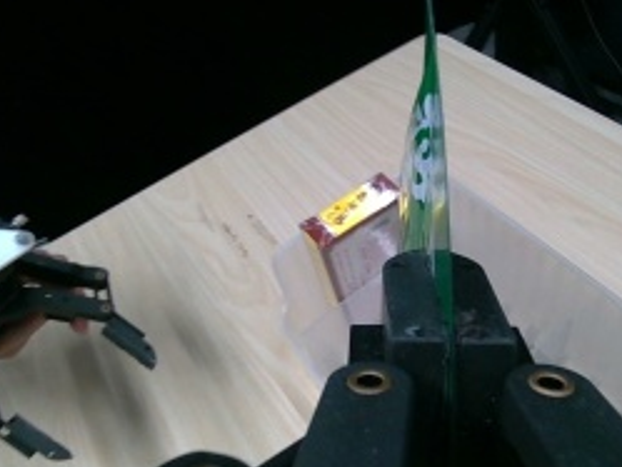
- Does the camera see the spot at pixel <26, 413> from a shorter distance than the spot at pixel <435, 303>? Answer yes or no.
- no
